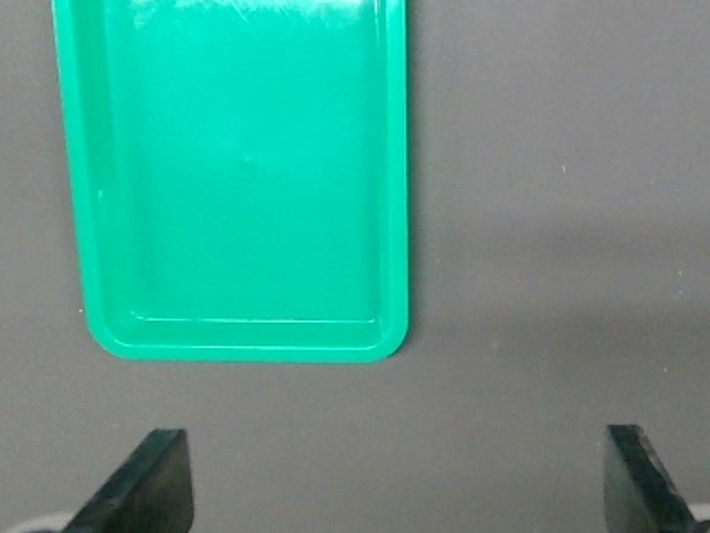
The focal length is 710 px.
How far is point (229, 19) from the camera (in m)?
0.55
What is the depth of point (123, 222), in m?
0.58
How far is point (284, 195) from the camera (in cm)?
58.1
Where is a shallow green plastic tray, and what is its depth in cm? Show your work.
Pixel: (233, 65)
Endpoints: (68, 149), (405, 149)
Apparent size = 405 − 68 = 337 px
True size ≈ 26.2 cm
Depth = focal length × true size ÷ apparent size = 710 × 26.2 ÷ 337 = 55.2 cm
